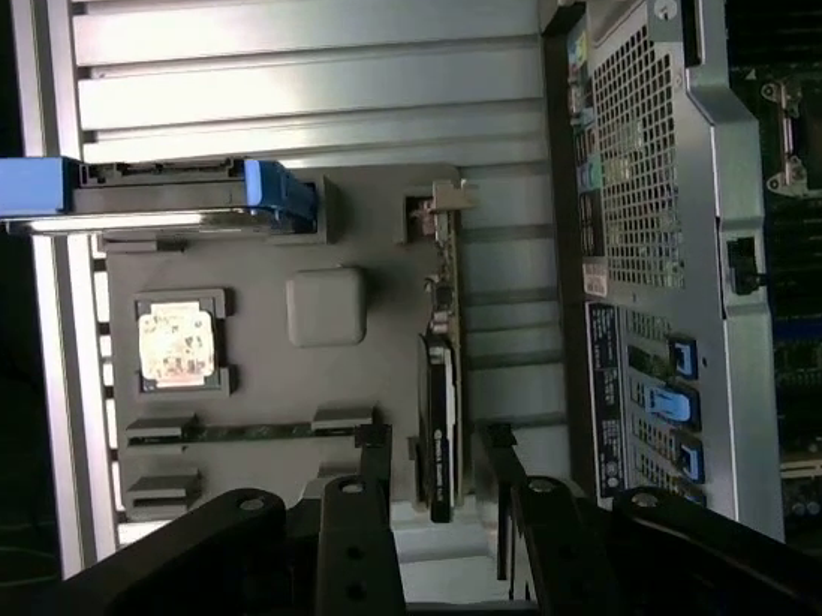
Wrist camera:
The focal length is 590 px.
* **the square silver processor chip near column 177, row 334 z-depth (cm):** 34.5
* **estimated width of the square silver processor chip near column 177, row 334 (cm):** 4.4
